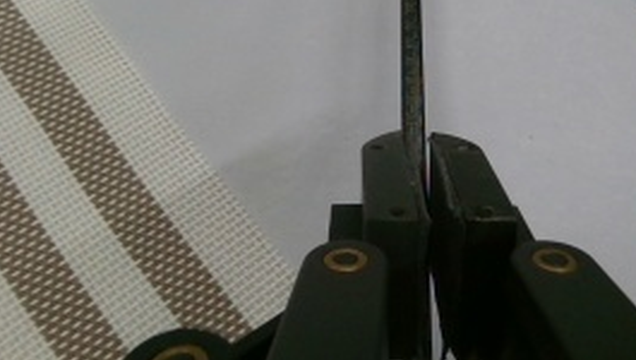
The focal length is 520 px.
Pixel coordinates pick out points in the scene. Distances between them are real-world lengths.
The spot at (486, 46) lies at a distance from the spot at (186, 308) of about 10.6 centimeters.
The range from the camera to the spot at (570, 306) is 6.0 centimeters.
The range from the camera to the spot at (32, 301) is 12.1 centimeters.
The estimated depth of the spot at (380, 130) from the camera is 13.7 centimeters.
The spot at (486, 46) lies at roughly 14.6 centimeters from the camera.
From where the picture was taken, the spot at (34, 270) is about 12.2 centimeters away.
The camera sees the spot at (186, 308) at a depth of 12.1 centimeters.
